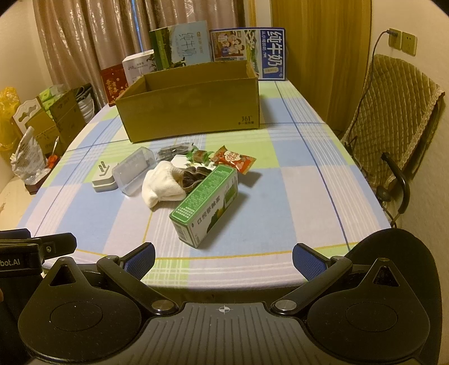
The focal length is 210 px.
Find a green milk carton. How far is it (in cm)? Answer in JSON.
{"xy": [200, 210], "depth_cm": 26.1}
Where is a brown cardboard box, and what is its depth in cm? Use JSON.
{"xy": [211, 97], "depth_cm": 42.5}
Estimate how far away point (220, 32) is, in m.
0.609
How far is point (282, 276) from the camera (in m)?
0.243
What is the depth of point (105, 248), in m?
0.292
